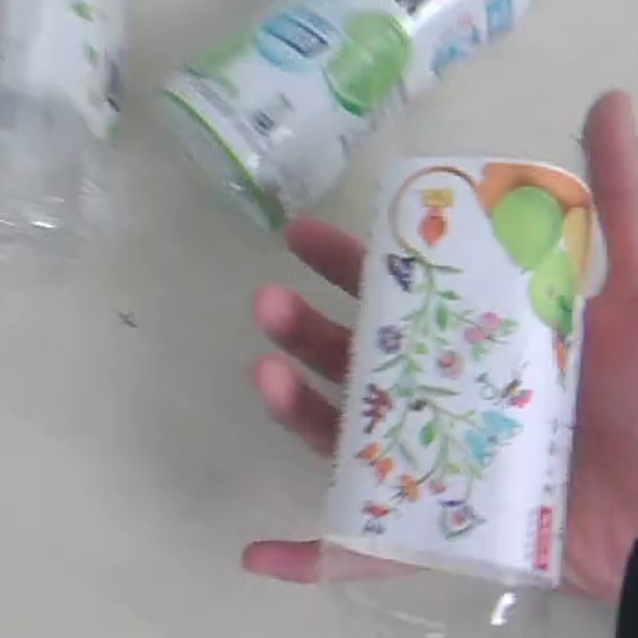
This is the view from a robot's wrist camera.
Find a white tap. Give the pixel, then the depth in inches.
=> White tap not visible
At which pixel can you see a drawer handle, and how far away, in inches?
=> Not in frame
